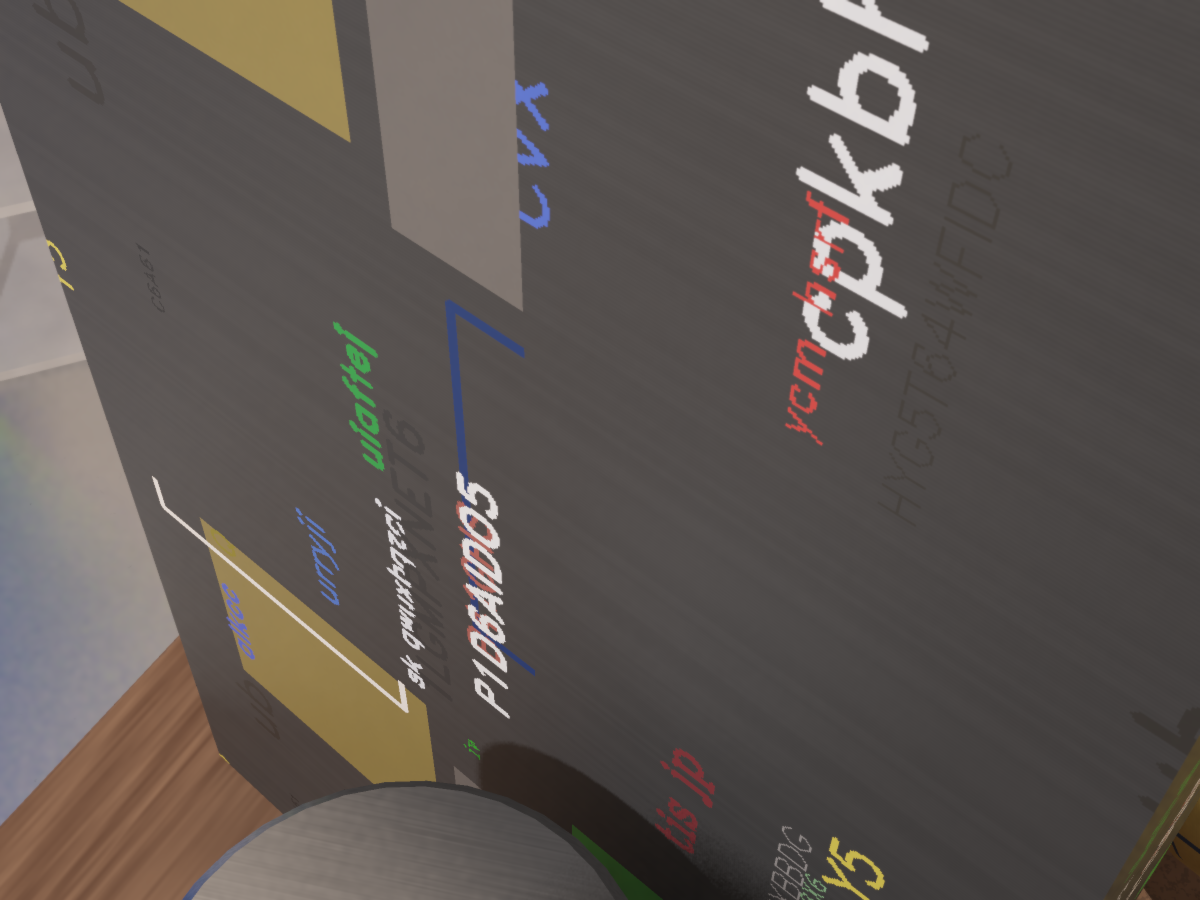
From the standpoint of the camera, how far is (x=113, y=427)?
10.93 inches

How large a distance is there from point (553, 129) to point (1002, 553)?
0.180 ft

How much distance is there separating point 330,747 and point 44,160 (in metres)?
0.128

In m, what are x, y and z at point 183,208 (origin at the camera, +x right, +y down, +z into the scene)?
(-0.056, -0.032, 0.202)

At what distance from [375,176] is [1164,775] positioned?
9.9 cm

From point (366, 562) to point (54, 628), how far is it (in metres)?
1.111

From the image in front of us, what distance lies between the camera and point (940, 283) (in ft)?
0.379

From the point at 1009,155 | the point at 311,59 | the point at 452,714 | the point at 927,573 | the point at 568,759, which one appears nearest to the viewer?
the point at 1009,155

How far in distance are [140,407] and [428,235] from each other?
116mm

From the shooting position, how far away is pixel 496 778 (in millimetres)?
243

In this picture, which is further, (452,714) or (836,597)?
(452,714)

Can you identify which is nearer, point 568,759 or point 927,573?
point 927,573

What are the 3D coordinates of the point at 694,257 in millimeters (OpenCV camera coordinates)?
(8, -17, 134)

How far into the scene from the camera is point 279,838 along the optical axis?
0.197 metres

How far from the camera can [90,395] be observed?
1430 mm

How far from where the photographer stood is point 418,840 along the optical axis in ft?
0.645

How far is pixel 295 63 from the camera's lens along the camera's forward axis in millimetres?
162

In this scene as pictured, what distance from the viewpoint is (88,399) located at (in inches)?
56.16

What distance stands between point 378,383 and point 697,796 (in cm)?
6.7

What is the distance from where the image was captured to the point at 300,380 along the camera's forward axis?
8.19 inches

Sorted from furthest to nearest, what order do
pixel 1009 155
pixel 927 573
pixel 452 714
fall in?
1. pixel 452 714
2. pixel 927 573
3. pixel 1009 155

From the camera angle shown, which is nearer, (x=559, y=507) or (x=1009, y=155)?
(x=1009, y=155)

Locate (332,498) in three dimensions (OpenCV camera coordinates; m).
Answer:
(-0.040, 0.007, 0.224)
